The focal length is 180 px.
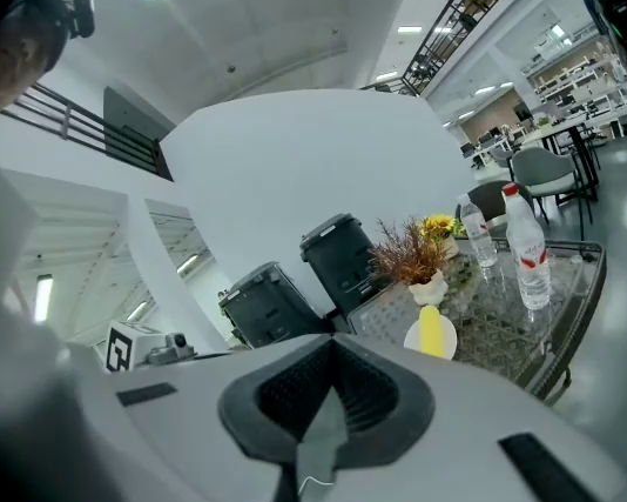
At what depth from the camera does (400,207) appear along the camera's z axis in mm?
2144

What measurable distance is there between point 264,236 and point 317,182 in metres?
0.937

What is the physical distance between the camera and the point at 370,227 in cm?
214.0

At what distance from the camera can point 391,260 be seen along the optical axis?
1.400 feet

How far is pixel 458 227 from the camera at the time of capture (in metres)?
0.535

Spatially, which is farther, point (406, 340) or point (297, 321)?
point (297, 321)

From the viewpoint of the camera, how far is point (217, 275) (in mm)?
4354

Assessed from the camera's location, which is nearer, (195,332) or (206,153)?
(195,332)

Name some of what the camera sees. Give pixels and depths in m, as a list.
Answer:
- plate (447, 337): 0.295 m

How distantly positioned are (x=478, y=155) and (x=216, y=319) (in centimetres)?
888.8

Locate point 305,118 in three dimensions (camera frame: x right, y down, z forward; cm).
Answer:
(-14.7, -185.8, 215.9)

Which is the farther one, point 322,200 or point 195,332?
point 322,200

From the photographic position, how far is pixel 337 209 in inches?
84.17

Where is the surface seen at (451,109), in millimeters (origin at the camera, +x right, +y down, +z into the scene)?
(3359, -3601, 2940)

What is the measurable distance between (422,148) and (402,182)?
75.4 cm

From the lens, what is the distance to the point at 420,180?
84.81 inches

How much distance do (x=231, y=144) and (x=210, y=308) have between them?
388.0cm

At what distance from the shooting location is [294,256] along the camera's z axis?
7.088ft
